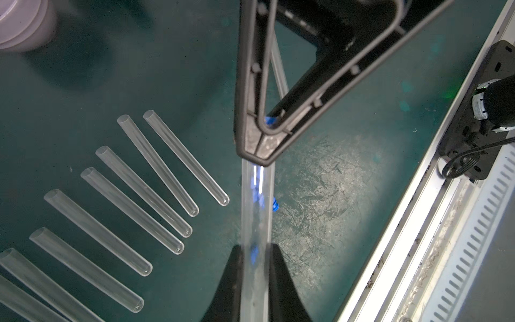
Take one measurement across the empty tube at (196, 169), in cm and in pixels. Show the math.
True span ≈ 15.5 cm
Edge pixels: (146, 111), (227, 204)
Span in pixels = √((227 - 146)² + (204 - 111)²) = 123 px
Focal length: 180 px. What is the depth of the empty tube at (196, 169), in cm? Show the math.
Depth = focal length · true span / span in pixels = 180 · 15.5 / 123 = 22.7 cm
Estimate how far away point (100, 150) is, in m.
0.227
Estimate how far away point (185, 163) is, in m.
0.233
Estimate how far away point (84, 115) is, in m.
0.231
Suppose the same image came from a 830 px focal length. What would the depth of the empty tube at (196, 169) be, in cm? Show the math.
Depth = focal length · true span / span in pixels = 830 · 15.5 / 123 = 104.6 cm
